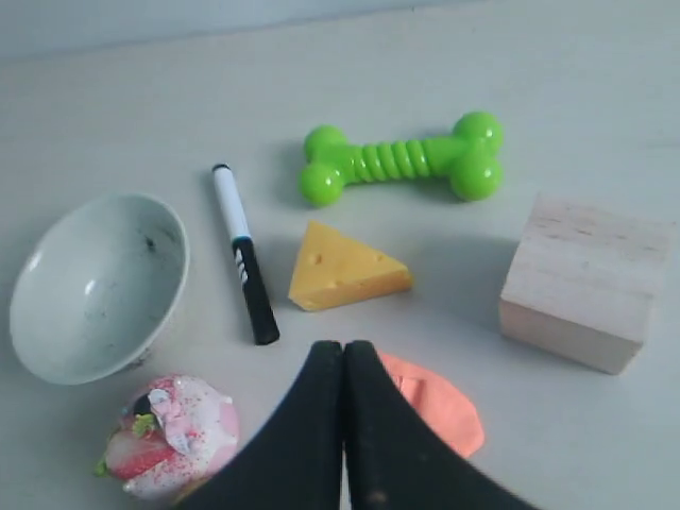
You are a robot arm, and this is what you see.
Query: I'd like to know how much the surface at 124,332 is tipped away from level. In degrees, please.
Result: ~4 degrees
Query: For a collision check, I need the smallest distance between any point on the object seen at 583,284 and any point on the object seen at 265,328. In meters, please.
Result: ~0.134 m
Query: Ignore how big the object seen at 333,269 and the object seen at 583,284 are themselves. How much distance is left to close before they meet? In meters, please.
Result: ~0.057 m
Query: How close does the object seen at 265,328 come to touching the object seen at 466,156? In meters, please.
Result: ~0.046 m
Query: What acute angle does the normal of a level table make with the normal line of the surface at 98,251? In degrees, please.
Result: ~63 degrees
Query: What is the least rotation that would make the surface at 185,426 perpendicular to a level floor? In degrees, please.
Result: ~54 degrees
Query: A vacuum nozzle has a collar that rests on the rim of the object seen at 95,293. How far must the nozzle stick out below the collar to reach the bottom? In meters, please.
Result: ~0.048 m
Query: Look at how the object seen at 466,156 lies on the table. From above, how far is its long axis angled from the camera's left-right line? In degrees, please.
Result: ~7 degrees
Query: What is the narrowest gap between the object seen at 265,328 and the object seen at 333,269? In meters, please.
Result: ~0.020 m
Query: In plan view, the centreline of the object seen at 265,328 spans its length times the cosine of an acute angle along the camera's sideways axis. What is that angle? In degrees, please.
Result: ~71 degrees
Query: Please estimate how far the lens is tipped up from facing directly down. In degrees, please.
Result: ~29 degrees
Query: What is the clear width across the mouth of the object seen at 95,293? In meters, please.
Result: ~0.120 m
